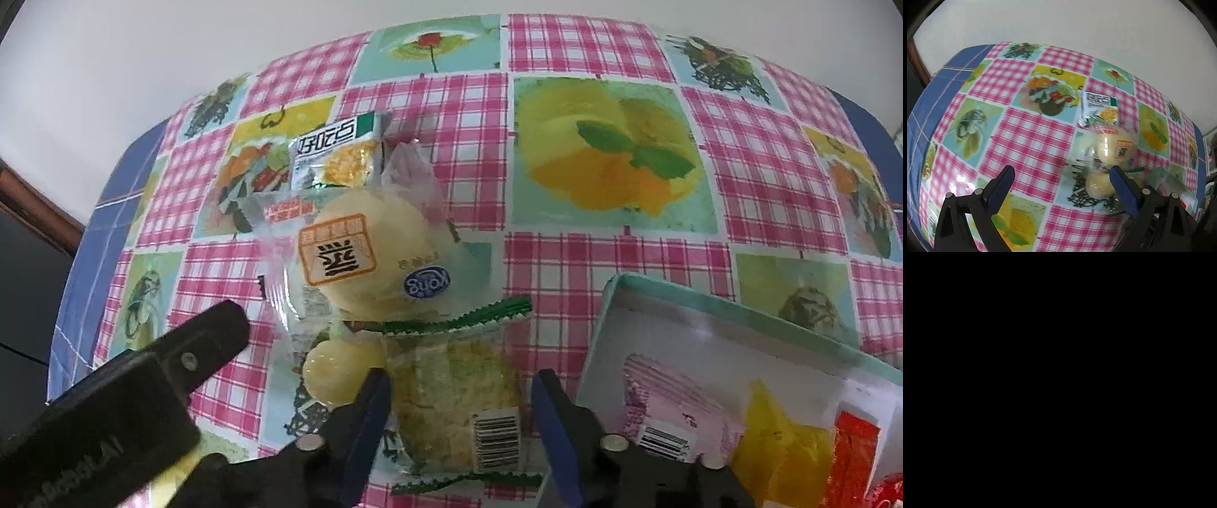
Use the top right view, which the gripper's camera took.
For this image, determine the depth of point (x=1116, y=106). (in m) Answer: approx. 0.182 meters
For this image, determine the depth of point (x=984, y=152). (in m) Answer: approx. 0.161 meters
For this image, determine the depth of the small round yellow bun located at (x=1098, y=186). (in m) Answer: approx. 0.140 meters
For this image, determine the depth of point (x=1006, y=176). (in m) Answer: approx. 0.092 meters
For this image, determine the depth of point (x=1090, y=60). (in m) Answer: approx. 0.255 meters
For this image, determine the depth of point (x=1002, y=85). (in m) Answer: approx. 0.209 meters
